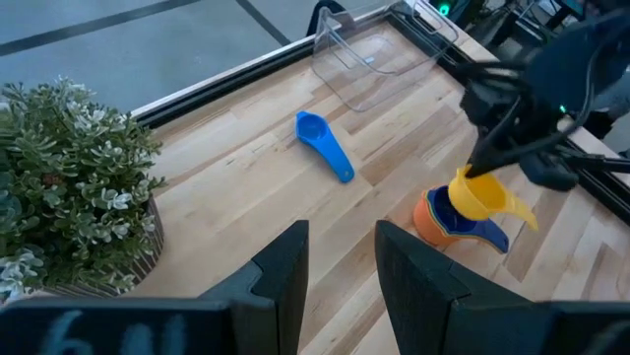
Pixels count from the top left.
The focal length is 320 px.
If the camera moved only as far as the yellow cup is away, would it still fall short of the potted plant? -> no
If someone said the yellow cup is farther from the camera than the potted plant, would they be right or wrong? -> right
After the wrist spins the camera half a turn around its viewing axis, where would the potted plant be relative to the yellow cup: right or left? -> right
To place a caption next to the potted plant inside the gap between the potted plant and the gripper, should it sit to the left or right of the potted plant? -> right
